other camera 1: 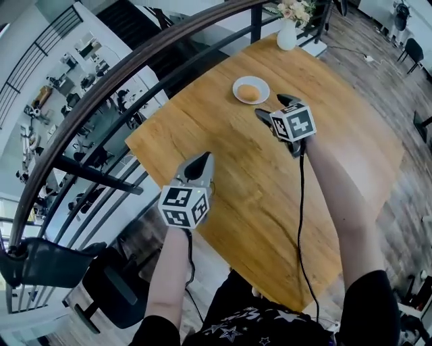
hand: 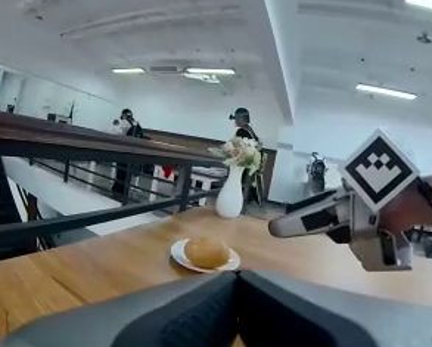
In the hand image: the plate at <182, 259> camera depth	0.5 m
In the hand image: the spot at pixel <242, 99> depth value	5.1 m
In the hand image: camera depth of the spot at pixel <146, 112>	5.8 m
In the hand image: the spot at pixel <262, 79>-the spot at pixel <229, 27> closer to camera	the spot at pixel <229, 27>
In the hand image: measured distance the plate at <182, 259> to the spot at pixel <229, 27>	4.1 m
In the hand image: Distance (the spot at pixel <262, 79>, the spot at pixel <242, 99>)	0.7 m
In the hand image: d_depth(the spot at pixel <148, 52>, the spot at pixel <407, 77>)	1.8 m
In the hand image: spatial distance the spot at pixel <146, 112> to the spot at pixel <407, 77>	6.2 m
